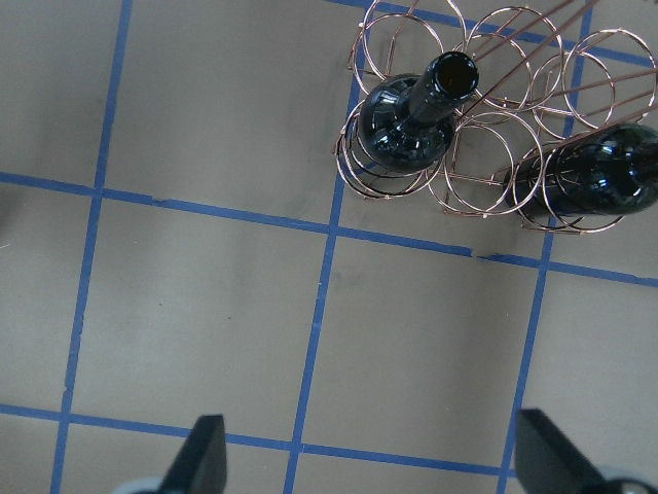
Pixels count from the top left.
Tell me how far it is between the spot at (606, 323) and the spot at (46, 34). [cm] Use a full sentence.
Measured in 3D, the distance from the spot at (606, 323) to the spot at (46, 34) is 67.2 centimeters.
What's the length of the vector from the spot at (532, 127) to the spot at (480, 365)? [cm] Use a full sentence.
The spot at (480, 365) lies at a distance from the spot at (532, 127) of about 26.9 centimeters.
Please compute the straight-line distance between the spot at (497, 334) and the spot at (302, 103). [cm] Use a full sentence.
In the real scene, the spot at (497, 334) and the spot at (302, 103) are separated by 33.0 centimeters, point to point.
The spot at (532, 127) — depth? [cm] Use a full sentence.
The camera is separated from the spot at (532, 127) by 51.8 centimeters.
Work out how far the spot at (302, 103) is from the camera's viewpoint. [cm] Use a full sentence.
In camera coordinates, the spot at (302, 103) has a depth of 49.7 centimeters.
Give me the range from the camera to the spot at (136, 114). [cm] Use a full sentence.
The spot at (136, 114) appears at a camera distance of 48.5 centimeters.
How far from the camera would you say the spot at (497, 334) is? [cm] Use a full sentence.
In this image, the depth of the spot at (497, 334) is roughly 53.0 centimeters.
